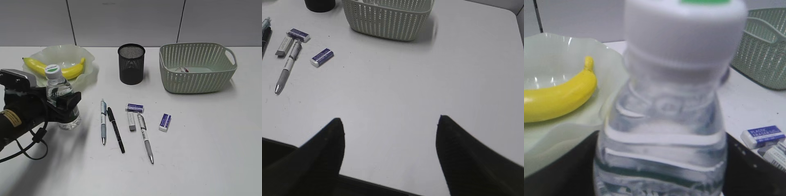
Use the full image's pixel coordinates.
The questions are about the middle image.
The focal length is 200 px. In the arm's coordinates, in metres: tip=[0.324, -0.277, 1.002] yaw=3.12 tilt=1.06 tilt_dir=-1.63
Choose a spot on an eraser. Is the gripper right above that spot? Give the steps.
Eraser: at (322, 57)
Going straight down, the gripper lands at: (381, 195)
Error right in the picture: about -0.131 m
Error up in the picture: about 0.261 m
Picture right, in the arm's axes = (cos(yaw), sin(yaw)) = (cos(3.12), sin(3.12)) = (-1.000, 0.022)
Picture up, in the arm's axes = (-sin(yaw), cos(yaw)) = (-0.022, -1.000)
Move = error right * picture right + error up * picture up = -0.131 * (-1.000, 0.022) + 0.261 * (-0.022, -1.000) = (0.125, -0.264) m
New position = tip + move = (0.324, -0.277) + (0.125, -0.264) = (0.449, -0.541) m
Length of the move = sqrt(0.125^2 + (-0.264)^2) = 0.292 m
Lined up (within 0.02 m)? 0.292 >= 0.02, so no
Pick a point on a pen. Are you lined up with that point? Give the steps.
Pen: at (288, 69)
Going straight down, the gripper lands at: (381, 195)
Error right in the picture: about -0.190 m
Error up in the picture: about 0.228 m
Picture right, in the arm's axes = (cos(yaw), sin(yaw)) = (cos(3.12), sin(3.12)) = (-1.000, 0.022)
Picture up, in the arm's axes = (-sin(yaw), cos(yaw)) = (-0.022, -1.000)
Move = error right * picture right + error up * picture up = -0.190 * (-1.000, 0.022) + 0.228 * (-0.022, -1.000) = (0.185, -0.232) m
New position = tip + move = (0.324, -0.277) + (0.185, -0.232) = (0.509, -0.509) m
Length of the move = sqrt(0.185^2 + (-0.232)^2) = 0.297 m
Lined up (within 0.02 m)? 0.297 >= 0.02, so no
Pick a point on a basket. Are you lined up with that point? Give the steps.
Basket: at (387, 16)
Going straight down, the gripper lands at: (381, 195)
Error right in the picture: about 0.005 m
Error up in the picture: about 0.333 m
Picture right, in the arm's axes = (cos(yaw), sin(yaw)) = (cos(3.12), sin(3.12)) = (-1.000, 0.022)
Picture up, in the arm's axes = (-sin(yaw), cos(yaw)) = (-0.022, -1.000)
Move = error right * picture right + error up * picture up = 0.005 * (-1.000, 0.022) + 0.333 * (-0.022, -1.000) = (-0.012, -0.333) m
New position = tip + move = (0.324, -0.277) + (-0.012, -0.333) = (0.312, -0.610) m
Length of the move = sqrt((-0.012)^2 + (-0.333)^2) = 0.333 m
Lined up (within 0.02 m)? 0.333 >= 0.02, so no
